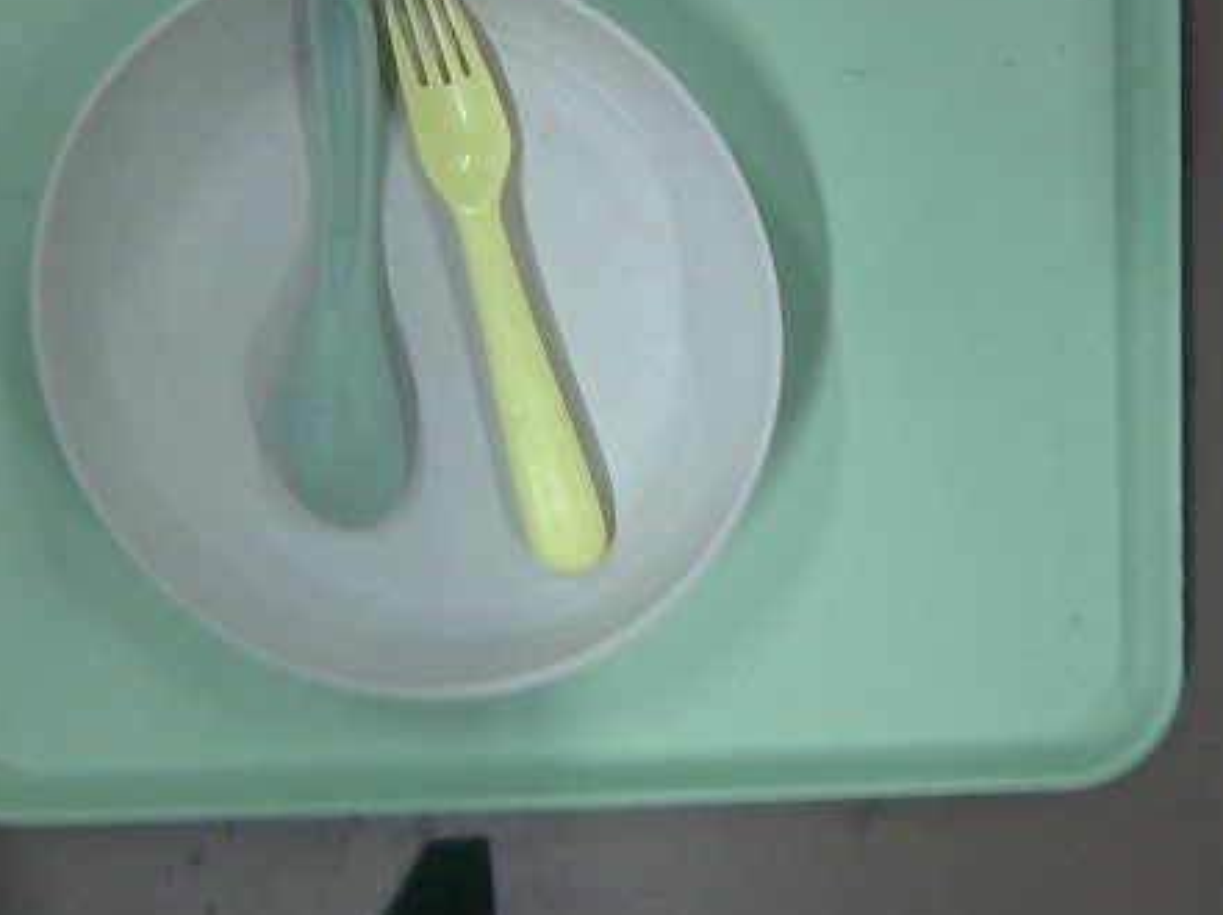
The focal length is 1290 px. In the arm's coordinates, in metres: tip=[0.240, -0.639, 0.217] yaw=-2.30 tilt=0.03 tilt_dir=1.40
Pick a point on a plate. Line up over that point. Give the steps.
Plate: pixel (170, 289)
Spot straight below the gripper: (850, 518)
Error right in the picture: about -0.185 m
Error up in the picture: about 0.071 m
Picture right, in the arm's axes = (cos(yaw), sin(yaw)) = (cos(-2.30), sin(-2.30)) = (-0.666, -0.746)
Picture up, in the arm's axes = (-sin(yaw), cos(yaw)) = (0.746, -0.666)
Move = error right * picture right + error up * picture up = -0.185 * (-0.666, -0.746) + 0.071 * (0.746, -0.666) = (0.176, 0.091) m
New position = tip + move = (0.240, -0.639) + (0.176, 0.091) = (0.416, -0.548) m
Distance to move = sqrt(0.176^2 + 0.091^2) = 0.198 m
Lined up already (within 0.02 m)? 0.198 >= 0.02, so no
